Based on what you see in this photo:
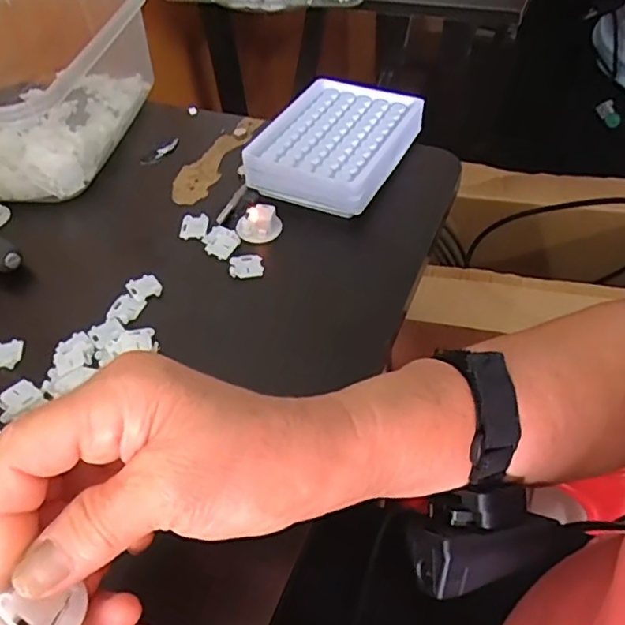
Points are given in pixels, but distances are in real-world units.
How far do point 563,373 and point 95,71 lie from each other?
1.778ft

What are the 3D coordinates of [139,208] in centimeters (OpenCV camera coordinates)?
(-14.0, -8.4, 45.7)

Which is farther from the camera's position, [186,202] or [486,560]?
[186,202]

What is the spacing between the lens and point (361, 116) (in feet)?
1.503

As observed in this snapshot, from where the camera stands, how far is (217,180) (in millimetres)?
466

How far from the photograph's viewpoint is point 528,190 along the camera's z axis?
69.0cm

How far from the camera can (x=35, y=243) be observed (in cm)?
44.9

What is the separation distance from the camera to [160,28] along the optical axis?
817 mm

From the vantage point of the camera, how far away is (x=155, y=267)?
0.402 m

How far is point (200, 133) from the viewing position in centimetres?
51.7

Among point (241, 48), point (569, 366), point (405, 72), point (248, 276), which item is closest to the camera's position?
point (569, 366)

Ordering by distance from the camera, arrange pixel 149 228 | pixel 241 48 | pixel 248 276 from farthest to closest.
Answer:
1. pixel 241 48
2. pixel 149 228
3. pixel 248 276

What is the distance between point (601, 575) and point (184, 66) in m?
0.845

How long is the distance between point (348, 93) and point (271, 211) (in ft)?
0.479

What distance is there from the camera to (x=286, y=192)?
1.402 feet

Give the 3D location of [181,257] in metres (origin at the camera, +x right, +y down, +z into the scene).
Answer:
(-0.094, -0.040, 0.409)

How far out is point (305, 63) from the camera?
823 millimetres

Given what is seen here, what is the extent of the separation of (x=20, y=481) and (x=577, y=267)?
2.320 feet

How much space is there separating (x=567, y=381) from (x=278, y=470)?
0.162m

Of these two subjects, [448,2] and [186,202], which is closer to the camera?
[186,202]

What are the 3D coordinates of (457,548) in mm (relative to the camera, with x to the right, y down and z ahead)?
(64, 104, 250)

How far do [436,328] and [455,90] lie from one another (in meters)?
0.465

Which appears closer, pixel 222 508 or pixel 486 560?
pixel 222 508
